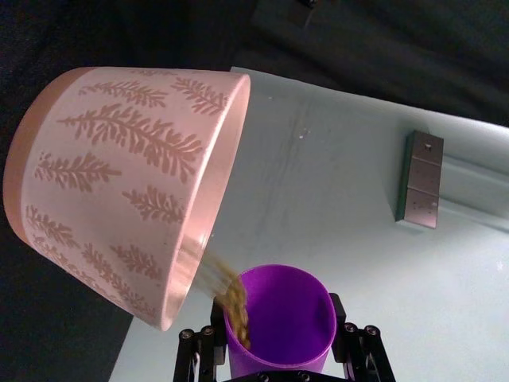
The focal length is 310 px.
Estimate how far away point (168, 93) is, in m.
0.12
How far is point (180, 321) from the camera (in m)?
0.67
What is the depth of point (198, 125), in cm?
10.7
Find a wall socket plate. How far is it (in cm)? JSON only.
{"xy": [419, 180], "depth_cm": 80.0}
